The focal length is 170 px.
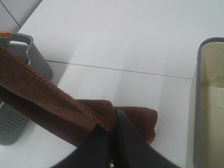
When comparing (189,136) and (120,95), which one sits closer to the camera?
(189,136)

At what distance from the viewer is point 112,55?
2.465 ft

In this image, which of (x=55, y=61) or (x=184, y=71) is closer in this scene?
(x=184, y=71)

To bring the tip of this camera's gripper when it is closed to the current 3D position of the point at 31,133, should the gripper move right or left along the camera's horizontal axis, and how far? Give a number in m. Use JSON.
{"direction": "left", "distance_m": 0.278}

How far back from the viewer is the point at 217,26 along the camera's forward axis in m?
0.749

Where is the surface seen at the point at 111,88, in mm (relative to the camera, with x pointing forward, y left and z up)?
(661, 4, -42)

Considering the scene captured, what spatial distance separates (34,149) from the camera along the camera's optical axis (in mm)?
579

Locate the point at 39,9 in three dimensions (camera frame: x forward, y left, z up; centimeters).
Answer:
(102.6, 42.0, 39.5)

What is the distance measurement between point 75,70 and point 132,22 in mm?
365

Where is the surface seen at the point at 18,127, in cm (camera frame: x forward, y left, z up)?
(57.9, 30.6, -16.1)

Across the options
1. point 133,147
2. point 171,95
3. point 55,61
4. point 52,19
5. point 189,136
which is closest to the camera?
point 133,147

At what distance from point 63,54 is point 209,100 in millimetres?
607

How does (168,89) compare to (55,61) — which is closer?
(168,89)

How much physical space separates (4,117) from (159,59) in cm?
56.7

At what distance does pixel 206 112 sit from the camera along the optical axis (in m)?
0.554

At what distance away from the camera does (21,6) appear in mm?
958

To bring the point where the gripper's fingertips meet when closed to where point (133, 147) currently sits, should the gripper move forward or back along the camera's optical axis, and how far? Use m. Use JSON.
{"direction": "back", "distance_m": 0.046}

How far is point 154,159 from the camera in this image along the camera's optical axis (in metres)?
0.065

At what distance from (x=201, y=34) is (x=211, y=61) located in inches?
10.60

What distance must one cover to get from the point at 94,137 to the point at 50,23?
3.180ft

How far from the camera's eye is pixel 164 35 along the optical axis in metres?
0.768

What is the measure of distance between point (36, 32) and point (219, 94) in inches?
34.02

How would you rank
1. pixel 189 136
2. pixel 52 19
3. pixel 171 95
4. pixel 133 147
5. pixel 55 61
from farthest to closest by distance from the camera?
pixel 52 19
pixel 55 61
pixel 171 95
pixel 189 136
pixel 133 147

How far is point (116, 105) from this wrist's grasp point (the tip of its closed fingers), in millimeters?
506

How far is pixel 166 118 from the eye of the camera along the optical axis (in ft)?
1.867

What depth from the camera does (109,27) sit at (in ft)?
2.798

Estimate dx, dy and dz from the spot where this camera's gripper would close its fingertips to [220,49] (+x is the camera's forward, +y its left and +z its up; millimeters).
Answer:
(363, -296, 109)
